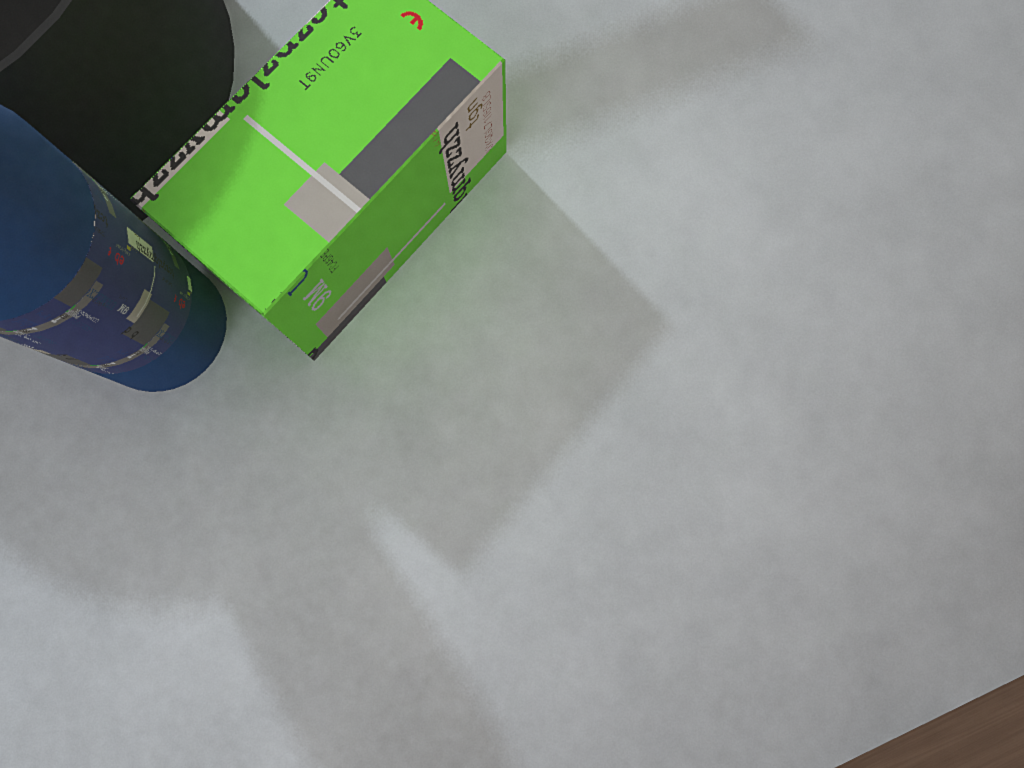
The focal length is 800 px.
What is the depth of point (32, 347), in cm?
27.1
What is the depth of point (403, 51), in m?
0.299
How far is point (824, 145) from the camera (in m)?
0.373
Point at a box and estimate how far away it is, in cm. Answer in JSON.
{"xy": [336, 162], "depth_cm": 29.1}
